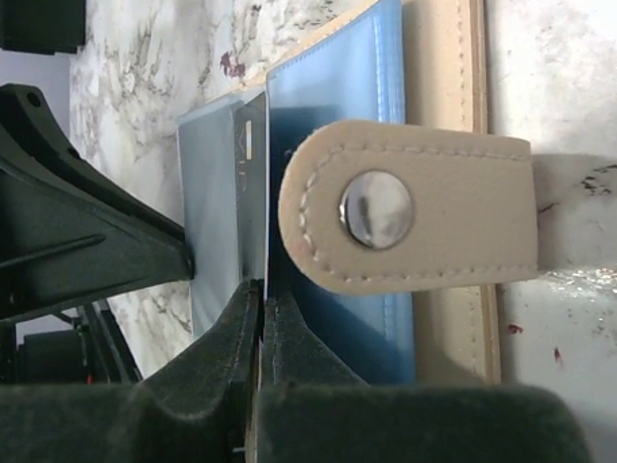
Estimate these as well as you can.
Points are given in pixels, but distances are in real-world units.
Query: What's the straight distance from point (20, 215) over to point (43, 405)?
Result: About 20.0 centimetres apart.
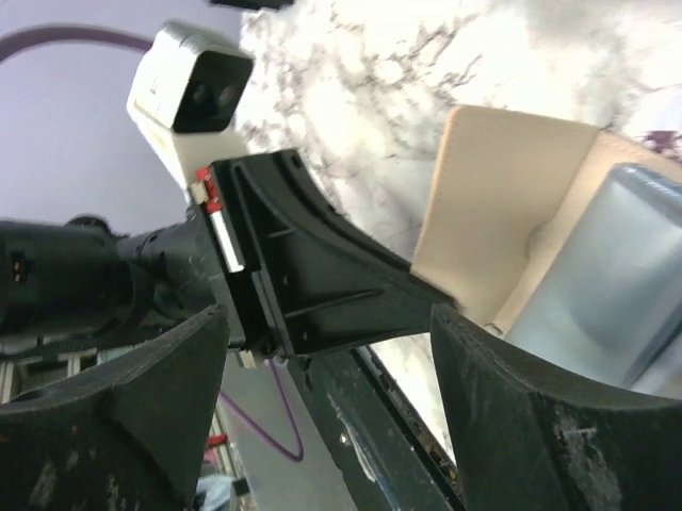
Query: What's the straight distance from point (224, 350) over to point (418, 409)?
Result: About 18.3 centimetres apart.
